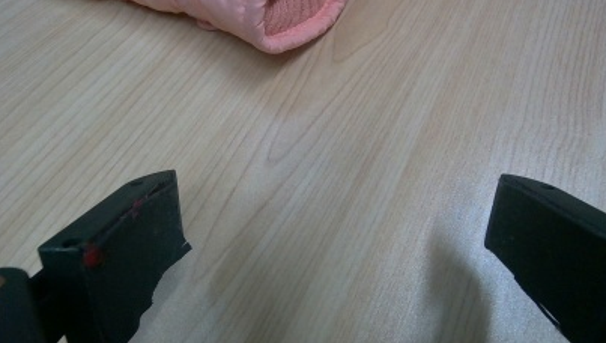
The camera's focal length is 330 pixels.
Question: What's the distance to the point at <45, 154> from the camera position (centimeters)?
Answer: 14.0 cm.

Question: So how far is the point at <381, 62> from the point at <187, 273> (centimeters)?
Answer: 12.0 cm.

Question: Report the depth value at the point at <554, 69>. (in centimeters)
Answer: 13.9 cm.

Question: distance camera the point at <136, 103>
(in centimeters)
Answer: 15.0 cm.

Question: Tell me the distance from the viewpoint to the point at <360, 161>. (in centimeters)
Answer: 12.6 cm.

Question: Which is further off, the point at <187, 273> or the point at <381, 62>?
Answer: The point at <381, 62>.

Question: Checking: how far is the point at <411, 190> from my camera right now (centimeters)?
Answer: 11.8 cm.

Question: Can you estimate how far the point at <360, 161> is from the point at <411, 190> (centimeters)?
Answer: 2.2 cm.

